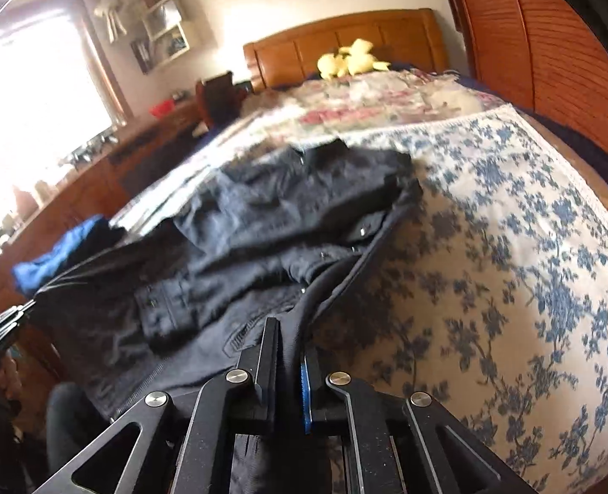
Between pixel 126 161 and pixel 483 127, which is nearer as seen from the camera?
pixel 483 127

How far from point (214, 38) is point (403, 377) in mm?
2459

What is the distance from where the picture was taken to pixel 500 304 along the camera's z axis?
0.728ft

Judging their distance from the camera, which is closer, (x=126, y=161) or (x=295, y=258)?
(x=295, y=258)

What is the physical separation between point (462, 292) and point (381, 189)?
0.196 meters

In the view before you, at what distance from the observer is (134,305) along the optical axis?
13.59 inches

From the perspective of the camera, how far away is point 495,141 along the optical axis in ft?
1.529

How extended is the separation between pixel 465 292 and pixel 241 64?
2264 millimetres

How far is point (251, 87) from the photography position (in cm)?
177.7

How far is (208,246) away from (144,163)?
1.348m

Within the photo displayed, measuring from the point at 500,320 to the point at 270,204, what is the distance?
41.1 centimetres

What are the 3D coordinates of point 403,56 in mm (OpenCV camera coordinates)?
(701, -1300, 1354)

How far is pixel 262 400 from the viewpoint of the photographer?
0.228 feet

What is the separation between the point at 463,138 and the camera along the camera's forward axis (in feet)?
1.717

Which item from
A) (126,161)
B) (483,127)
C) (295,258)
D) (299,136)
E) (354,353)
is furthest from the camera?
(126,161)

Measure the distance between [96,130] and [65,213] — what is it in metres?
0.985

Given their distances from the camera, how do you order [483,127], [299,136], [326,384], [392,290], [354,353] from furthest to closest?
[299,136] > [483,127] > [392,290] > [354,353] > [326,384]

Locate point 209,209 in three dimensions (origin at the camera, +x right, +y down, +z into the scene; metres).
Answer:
(-0.205, -0.084, 0.549)

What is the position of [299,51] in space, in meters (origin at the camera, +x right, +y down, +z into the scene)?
(-0.003, -1.429, 1.531)

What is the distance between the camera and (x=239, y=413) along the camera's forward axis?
6.4 centimetres

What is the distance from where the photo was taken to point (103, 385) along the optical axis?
23.5 centimetres

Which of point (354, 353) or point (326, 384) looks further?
point (354, 353)

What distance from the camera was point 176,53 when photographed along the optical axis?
154.2 centimetres
